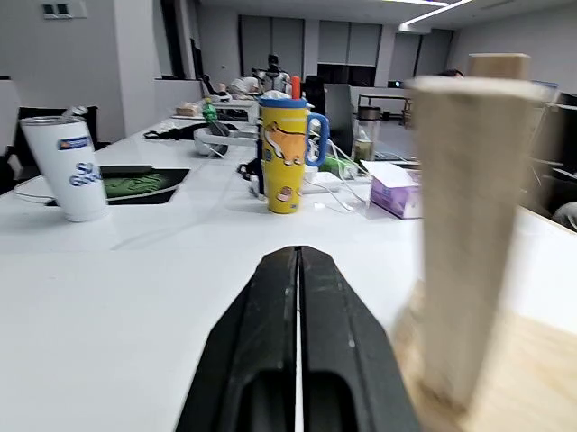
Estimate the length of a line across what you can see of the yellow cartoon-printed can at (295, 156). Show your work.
Actual span ~ 19.4 cm
Edges: (293, 99), (298, 205)
Span in the image = sqrt((298 - 293)**2 + (205 - 99)**2) = 106 px
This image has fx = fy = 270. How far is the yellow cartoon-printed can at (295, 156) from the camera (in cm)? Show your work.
Distance from the camera = focal length * actual span / span in the image = 270 * 19.4 / 106 = 49.4 cm
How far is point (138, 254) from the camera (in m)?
0.395
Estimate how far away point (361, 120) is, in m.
0.745
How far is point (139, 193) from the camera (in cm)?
61.2
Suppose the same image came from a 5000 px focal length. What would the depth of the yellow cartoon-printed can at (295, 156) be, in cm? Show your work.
Distance from the camera = focal length * actual span / span in the image = 5000 * 19.4 / 106 = 915.1 cm
